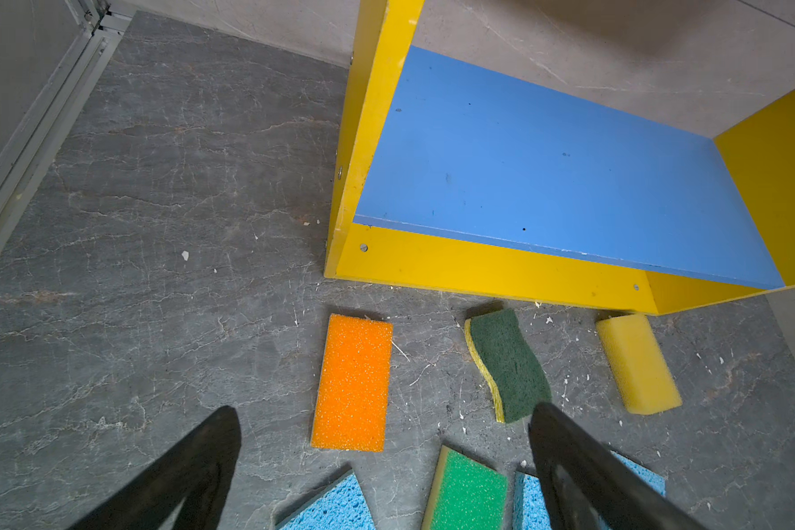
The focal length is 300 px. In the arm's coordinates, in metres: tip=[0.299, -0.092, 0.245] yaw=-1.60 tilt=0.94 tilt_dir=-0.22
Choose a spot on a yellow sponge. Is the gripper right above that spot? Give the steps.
Yellow sponge: pixel (638, 365)
Going straight down, the gripper lands at: (327, 416)
Error right in the image ≈ 0.392 m
Error up in the image ≈ 0.053 m
Image right, in the arm's axes = (cos(yaw), sin(yaw)) = (cos(-1.60), sin(-1.60)) = (-0.029, -1.000)
Image up, in the arm's axes = (-sin(yaw), cos(yaw)) = (1.000, -0.029)
Move = error right · image right + error up · image up = 0.392 · (-0.029, -1.000) + 0.053 · (1.000, -0.029) = (0.042, -0.394) m
Target = tip + move = (0.299, -0.092) + (0.042, -0.394) = (0.341, -0.486) m
Distance to move = √(0.042² + (-0.394)²) = 0.396 m
Lined up (within 0.02 m)? 0.396 ≥ 0.02, so no
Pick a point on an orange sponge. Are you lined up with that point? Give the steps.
Orange sponge: pixel (349, 424)
Going straight down, the gripper lands at: (327, 416)
Error right in the image ≈ 0.021 m
Error up in the image ≈ -0.007 m
Image right, in the arm's axes = (cos(yaw), sin(yaw)) = (cos(-1.60), sin(-1.60)) = (-0.029, -1.000)
Image up, in the arm's axes = (-sin(yaw), cos(yaw)) = (1.000, -0.029)
Move = error right · image right + error up · image up = 0.021 · (-0.029, -1.000) + (-0.007) · (1.000, -0.029) = (-0.008, -0.021) m
Target = tip + move = (0.299, -0.092) + (-0.008, -0.021) = (0.291, -0.113) m
Distance to move = √((-0.008)² + (-0.021)²) = 0.022 m
Lined up (within 0.02 m)? 0.022 ≥ 0.02, so no
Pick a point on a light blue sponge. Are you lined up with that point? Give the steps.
Light blue sponge: pixel (527, 497)
Going straight down, the gripper lands at: (327, 416)
Error right in the image ≈ 0.208 m
Error up in the image ≈ -0.070 m
Image right, in the arm's axes = (cos(yaw), sin(yaw)) = (cos(-1.60), sin(-1.60)) = (-0.029, -1.000)
Image up, in the arm's axes = (-sin(yaw), cos(yaw)) = (1.000, -0.029)
Move = error right · image right + error up · image up = 0.208 · (-0.029, -1.000) + (-0.070) · (1.000, -0.029) = (-0.076, -0.206) m
Target = tip + move = (0.299, -0.092) + (-0.076, -0.206) = (0.223, -0.298) m
Distance to move = √((-0.076)² + (-0.206)²) = 0.220 m
Lined up (within 0.02 m)? 0.220 ≥ 0.02, so no
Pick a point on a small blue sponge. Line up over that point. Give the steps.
Small blue sponge: pixel (334, 511)
Going straight down, the gripper lands at: (327, 416)
Error right in the image ≈ 0.013 m
Error up in the image ≈ -0.071 m
Image right, in the arm's axes = (cos(yaw), sin(yaw)) = (cos(-1.60), sin(-1.60)) = (-0.029, -1.000)
Image up, in the arm's axes = (-sin(yaw), cos(yaw)) = (1.000, -0.029)
Move = error right · image right + error up · image up = 0.013 · (-0.029, -1.000) + (-0.071) · (1.000, -0.029) = (-0.071, -0.011) m
Target = tip + move = (0.299, -0.092) + (-0.071, -0.011) = (0.228, -0.103) m
Distance to move = √((-0.071)² + (-0.011)²) = 0.072 m
Lined up before moving (within 0.02 m)? 0.072 ≥ 0.02, so no
